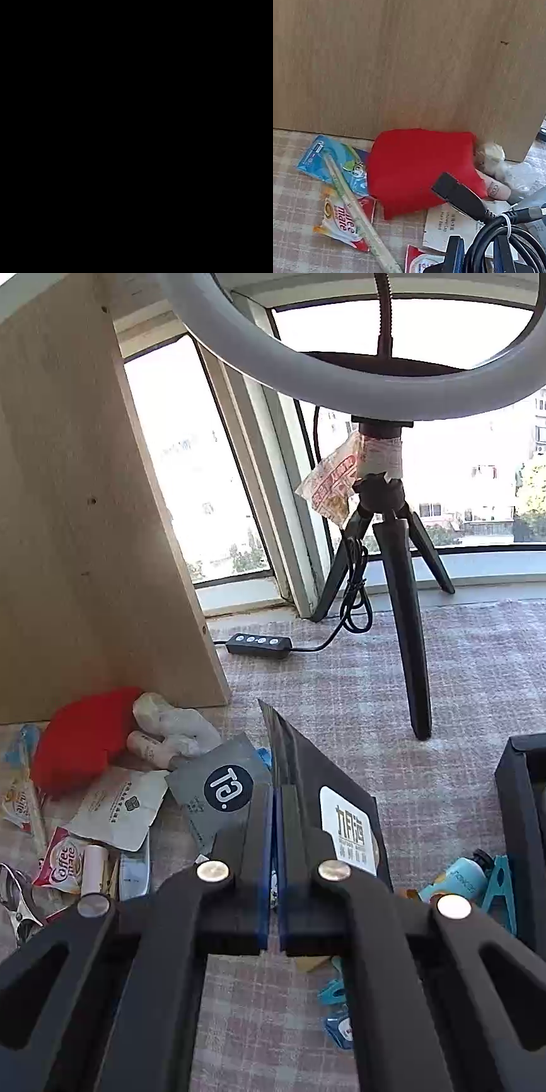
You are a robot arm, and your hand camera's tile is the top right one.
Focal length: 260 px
Figure out whether point (340, 122) or the red pouch located at (419, 171) is nearer the camera.
the red pouch located at (419, 171)
For the log: distance between the wooden board located at (380, 13) and the red pouch located at (419, 171)? A rough figure will do.
roughly 166 mm
Depth to point (355, 199), please. A rough figure will do.
roughly 268 mm
Is point (463, 146) at a shallower depth than the wooden board located at (380, 13)? Return a boolean.
false
Point (311, 129) vs point (436, 219): is the first one nearer the camera? Return a boolean.
false
